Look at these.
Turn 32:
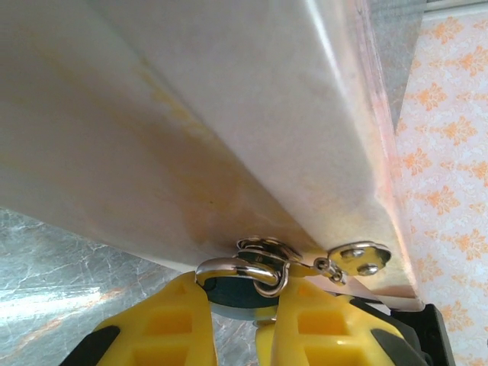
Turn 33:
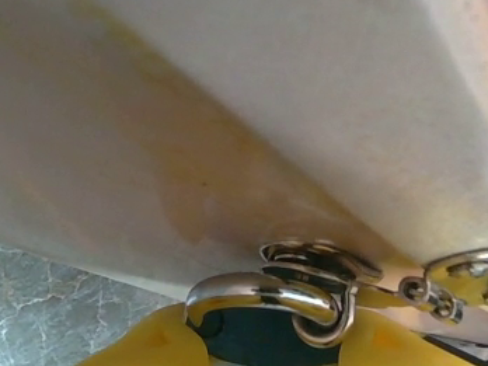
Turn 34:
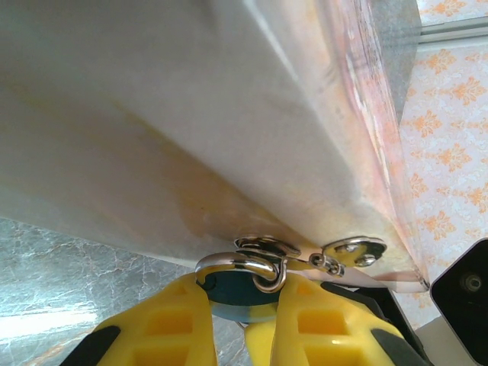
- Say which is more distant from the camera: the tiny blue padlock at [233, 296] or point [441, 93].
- point [441, 93]
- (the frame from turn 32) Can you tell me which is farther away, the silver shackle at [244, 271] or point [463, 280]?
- point [463, 280]
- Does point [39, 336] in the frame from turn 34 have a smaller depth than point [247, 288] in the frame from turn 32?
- no
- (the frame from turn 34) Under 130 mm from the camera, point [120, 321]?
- yes
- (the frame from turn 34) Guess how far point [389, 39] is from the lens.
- about 462 mm
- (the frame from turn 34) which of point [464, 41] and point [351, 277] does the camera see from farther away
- point [464, 41]
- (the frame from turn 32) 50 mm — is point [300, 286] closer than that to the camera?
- no
